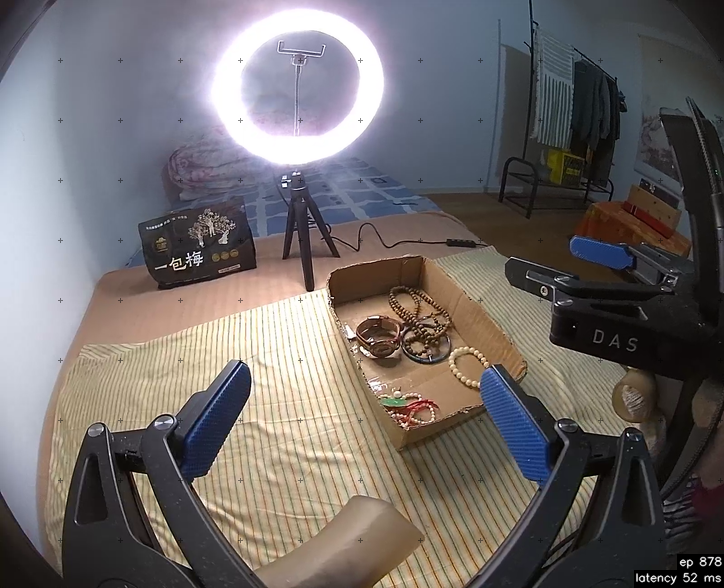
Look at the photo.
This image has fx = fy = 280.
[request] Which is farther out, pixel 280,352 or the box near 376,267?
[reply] The box near 376,267, I'd say.
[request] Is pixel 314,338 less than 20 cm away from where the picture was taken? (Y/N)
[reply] N
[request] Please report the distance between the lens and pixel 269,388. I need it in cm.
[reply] Around 31.0 cm.
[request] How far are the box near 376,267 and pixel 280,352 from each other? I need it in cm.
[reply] About 19.0 cm, straight-line.
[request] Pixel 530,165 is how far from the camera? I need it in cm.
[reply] Close to 147.8 cm.
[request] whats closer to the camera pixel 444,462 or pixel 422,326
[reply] Pixel 444,462 is closer.
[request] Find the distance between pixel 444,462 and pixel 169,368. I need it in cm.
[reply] Estimated: 37.7 cm.
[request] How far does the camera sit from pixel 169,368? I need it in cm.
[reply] The camera is 31.9 cm from pixel 169,368.
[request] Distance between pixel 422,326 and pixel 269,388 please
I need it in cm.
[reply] It's about 21.1 cm.
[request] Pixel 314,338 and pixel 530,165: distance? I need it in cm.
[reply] Straight line: 182.4 cm.
